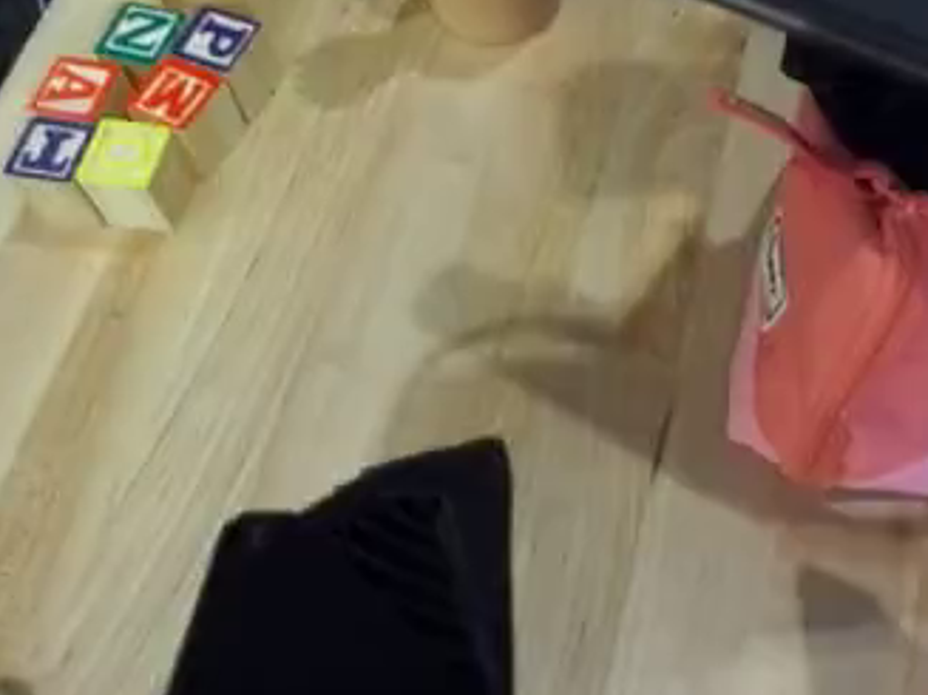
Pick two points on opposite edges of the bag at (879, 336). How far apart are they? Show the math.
Physical size: about 9.5 cm
Opposite edges: (851, 490), (906, 191)
Apparent size = sqrt((906 - 851)^2 + (490 - 191)^2) = 304 px
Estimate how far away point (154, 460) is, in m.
0.375
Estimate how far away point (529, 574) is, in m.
0.347
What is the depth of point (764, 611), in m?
0.337
